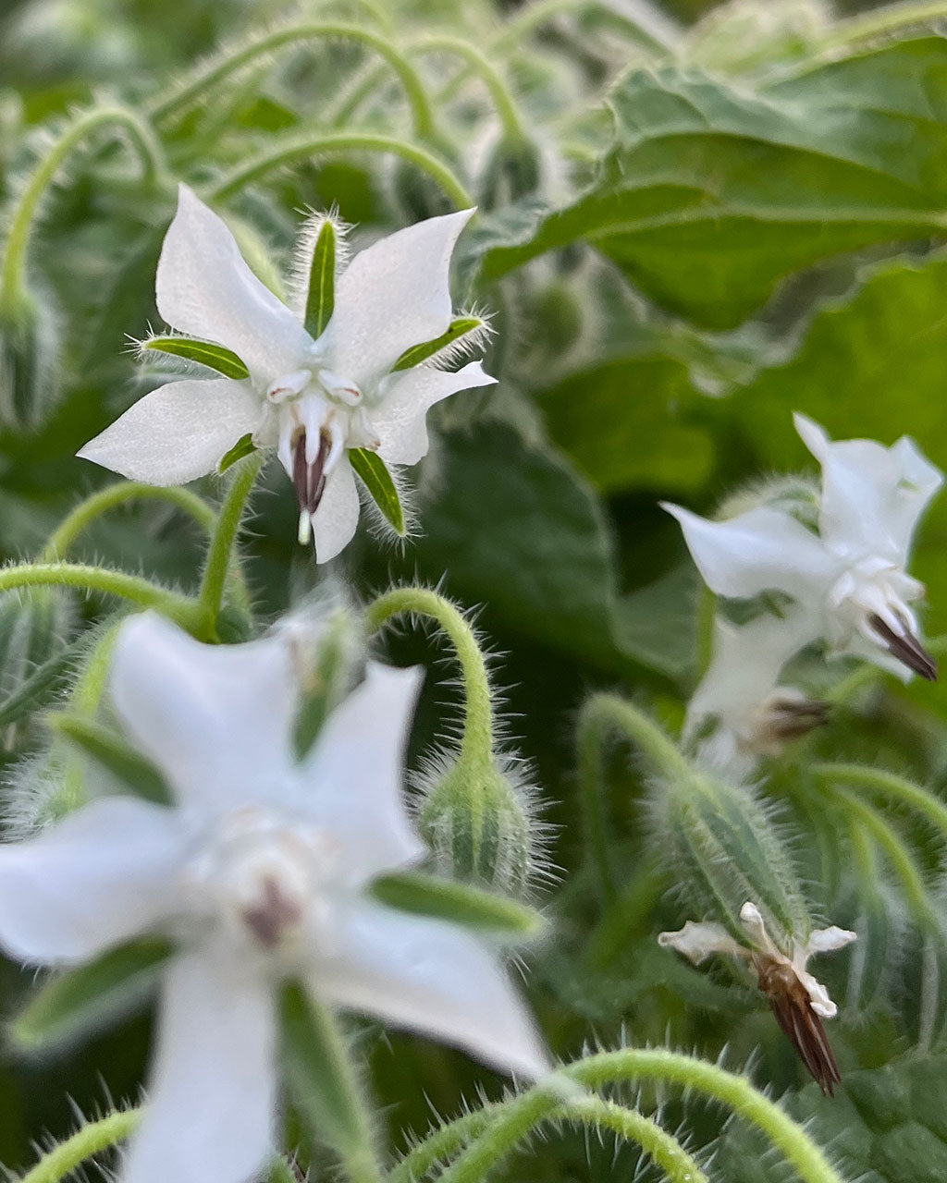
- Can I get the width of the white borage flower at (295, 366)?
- 22 mm
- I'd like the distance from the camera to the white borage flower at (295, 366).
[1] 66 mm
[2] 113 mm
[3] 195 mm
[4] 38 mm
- [2] 113 mm
